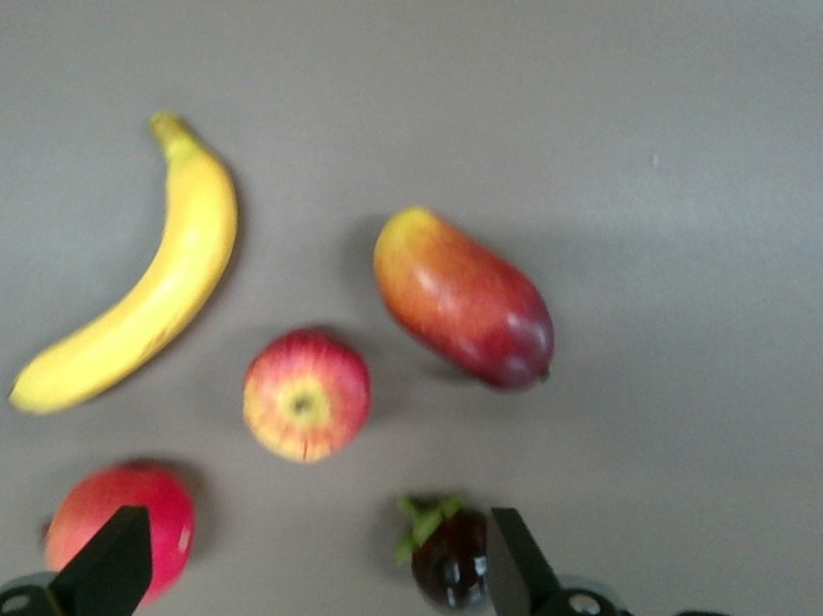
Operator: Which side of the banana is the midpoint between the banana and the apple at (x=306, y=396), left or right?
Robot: Right
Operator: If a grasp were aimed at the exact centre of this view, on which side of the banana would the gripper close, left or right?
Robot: Right
